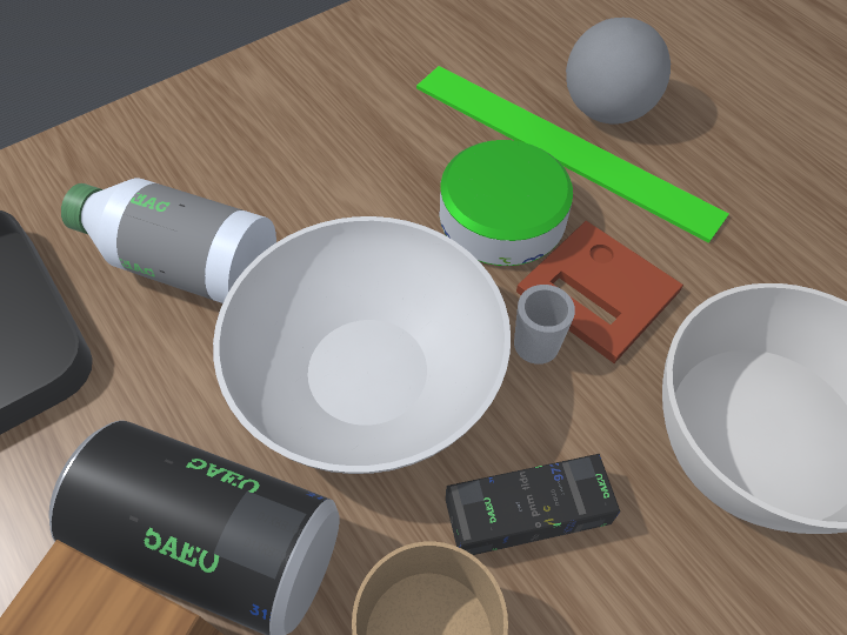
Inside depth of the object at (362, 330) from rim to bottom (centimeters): 4.5
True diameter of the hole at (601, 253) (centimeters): 1.5
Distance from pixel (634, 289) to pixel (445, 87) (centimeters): 22.1
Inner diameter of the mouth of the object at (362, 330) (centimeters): 15.2
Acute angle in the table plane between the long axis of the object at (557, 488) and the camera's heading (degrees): 77
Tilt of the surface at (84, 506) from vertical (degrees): 61
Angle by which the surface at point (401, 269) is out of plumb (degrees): 45
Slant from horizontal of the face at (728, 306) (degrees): 80
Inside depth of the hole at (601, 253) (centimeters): 0.3
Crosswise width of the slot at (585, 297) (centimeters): 1.2
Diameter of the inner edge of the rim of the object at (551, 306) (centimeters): 2.4
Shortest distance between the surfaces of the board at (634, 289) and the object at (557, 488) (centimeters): 6.9
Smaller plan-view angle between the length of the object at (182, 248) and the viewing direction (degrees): 70
